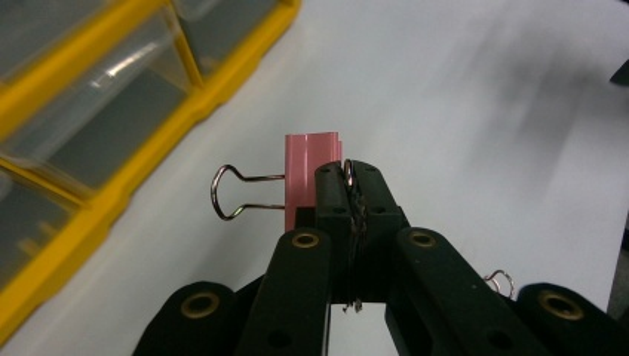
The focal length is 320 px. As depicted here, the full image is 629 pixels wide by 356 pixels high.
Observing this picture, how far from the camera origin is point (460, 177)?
27.4cm

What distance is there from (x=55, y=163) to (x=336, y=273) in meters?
0.184

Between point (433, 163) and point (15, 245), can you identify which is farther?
point (433, 163)

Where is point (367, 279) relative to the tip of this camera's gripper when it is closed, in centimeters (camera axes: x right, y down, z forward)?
(0.4, 1.9, -3.1)

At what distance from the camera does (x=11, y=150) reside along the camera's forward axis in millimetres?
149

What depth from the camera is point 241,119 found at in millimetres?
280

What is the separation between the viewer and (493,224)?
259 millimetres

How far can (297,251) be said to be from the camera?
7.0 cm

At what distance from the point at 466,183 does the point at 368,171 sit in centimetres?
19.7

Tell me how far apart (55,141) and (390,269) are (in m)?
0.175

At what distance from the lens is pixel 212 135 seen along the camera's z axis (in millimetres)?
272

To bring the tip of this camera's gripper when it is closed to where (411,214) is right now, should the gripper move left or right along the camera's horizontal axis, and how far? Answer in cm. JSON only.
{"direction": "right", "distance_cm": 6.8}

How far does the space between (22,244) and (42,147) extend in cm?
7.5

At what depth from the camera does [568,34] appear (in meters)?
0.349

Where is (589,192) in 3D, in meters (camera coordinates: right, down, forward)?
(0.239, 0.012, 0.277)

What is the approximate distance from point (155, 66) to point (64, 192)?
0.096m

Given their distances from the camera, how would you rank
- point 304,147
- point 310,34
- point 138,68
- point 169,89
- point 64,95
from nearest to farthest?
point 304,147
point 64,95
point 138,68
point 169,89
point 310,34

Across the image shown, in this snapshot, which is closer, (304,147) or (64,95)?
(304,147)

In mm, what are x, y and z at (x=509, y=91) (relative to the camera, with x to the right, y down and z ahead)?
(191, -85, 313)

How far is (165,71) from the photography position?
0.221 m

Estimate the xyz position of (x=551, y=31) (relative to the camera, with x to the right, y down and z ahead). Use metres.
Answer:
(0.259, -0.160, 0.349)

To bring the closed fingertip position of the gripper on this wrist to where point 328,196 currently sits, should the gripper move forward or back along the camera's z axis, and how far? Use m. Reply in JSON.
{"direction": "back", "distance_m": 0.023}

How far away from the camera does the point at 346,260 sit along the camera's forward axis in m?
0.081

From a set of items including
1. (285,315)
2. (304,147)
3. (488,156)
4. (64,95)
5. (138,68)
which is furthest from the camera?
(488,156)

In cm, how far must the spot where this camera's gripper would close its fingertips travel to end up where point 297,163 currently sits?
2.3

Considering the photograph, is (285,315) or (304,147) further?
(304,147)

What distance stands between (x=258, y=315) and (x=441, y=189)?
0.244 metres
